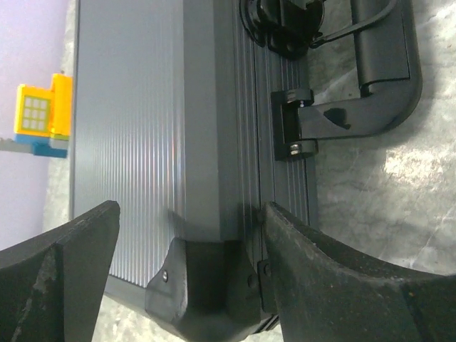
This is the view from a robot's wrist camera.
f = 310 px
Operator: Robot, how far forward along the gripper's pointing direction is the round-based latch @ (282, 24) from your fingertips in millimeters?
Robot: 83 millimeters
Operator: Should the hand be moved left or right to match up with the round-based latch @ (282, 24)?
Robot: right
